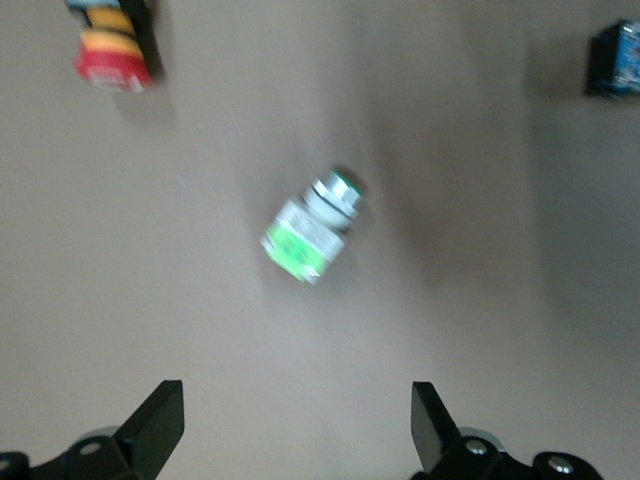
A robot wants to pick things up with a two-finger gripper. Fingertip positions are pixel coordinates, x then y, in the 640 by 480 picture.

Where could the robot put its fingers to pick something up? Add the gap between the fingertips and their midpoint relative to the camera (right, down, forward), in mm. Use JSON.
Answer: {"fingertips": [[281, 191], [355, 250]], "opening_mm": 58, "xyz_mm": [-3, -14, 239]}

